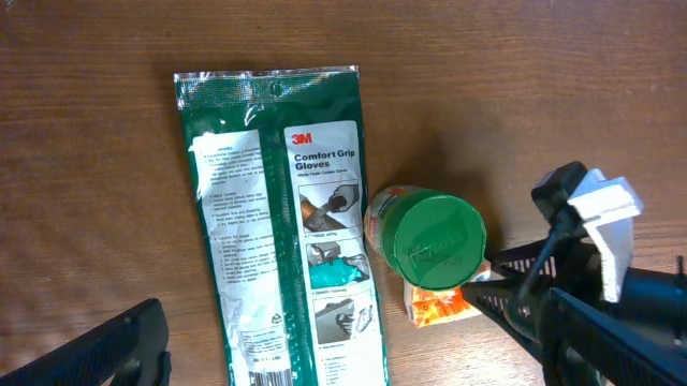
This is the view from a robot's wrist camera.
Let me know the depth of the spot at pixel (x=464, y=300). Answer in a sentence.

The estimated depth of the spot at pixel (x=464, y=300) from the camera is 30.0 cm.

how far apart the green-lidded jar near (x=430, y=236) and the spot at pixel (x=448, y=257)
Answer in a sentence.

As the crow flies, the green-lidded jar near (x=430, y=236) to the spot at pixel (x=448, y=257) is 2.0 cm.

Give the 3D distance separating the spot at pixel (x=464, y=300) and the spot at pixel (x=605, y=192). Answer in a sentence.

Between the spot at pixel (x=464, y=300) and the spot at pixel (x=605, y=192), the distance is 14.7 cm.

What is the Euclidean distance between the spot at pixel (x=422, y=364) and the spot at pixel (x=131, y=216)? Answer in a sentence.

The spot at pixel (x=422, y=364) and the spot at pixel (x=131, y=216) sit about 28.6 cm from each other.

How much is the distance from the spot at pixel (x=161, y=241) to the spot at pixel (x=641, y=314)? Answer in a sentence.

The segment joining the spot at pixel (x=161, y=241) and the spot at pixel (x=641, y=314) has a length of 33.1 cm.

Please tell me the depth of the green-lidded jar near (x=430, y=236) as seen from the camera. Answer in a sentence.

The green-lidded jar near (x=430, y=236) sits 22.6 cm from the camera.

